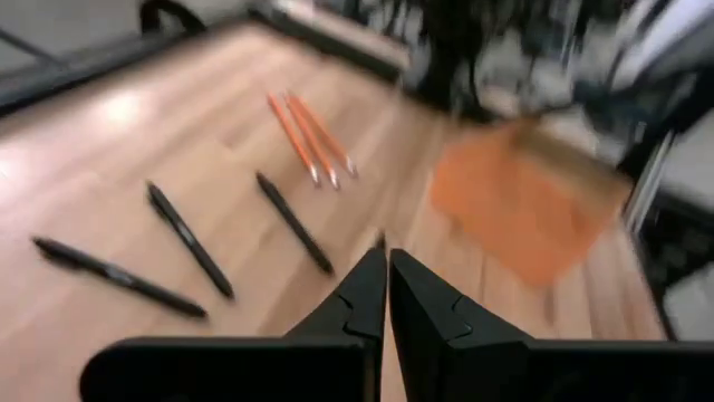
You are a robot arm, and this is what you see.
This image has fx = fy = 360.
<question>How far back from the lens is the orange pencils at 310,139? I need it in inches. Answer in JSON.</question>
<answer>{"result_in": 18.7}</answer>
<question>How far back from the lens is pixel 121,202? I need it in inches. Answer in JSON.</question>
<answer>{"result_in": 12.7}</answer>
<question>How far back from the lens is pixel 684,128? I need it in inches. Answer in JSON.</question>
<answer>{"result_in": 21.4}</answer>
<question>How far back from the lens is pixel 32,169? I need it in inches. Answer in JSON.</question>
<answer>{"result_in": 12.6}</answer>
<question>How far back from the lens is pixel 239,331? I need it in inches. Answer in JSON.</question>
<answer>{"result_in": 10.9}</answer>
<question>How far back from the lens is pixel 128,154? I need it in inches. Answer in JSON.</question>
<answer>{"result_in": 14.3}</answer>
